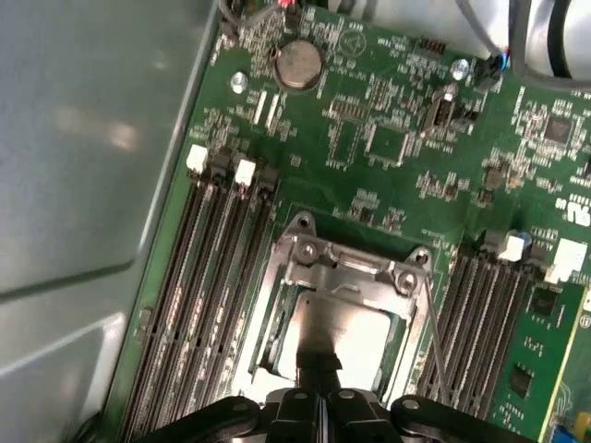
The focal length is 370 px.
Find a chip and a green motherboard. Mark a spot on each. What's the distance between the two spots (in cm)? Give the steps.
Chip: at (559, 126), depth ≈ 16.5 cm
Green motherboard: at (407, 151), depth ≈ 16.6 cm
Offset across the image ≈ 7.1 cm
Depth offset = 16.6 − 16.5 = 0.1 cm
Straight-line distance = √(offset across the image² + depth offset²) = √(7.1² + 0.1²) = 7.1 cm
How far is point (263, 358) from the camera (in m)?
0.16
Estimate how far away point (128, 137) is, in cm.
12.2
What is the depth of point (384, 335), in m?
0.16
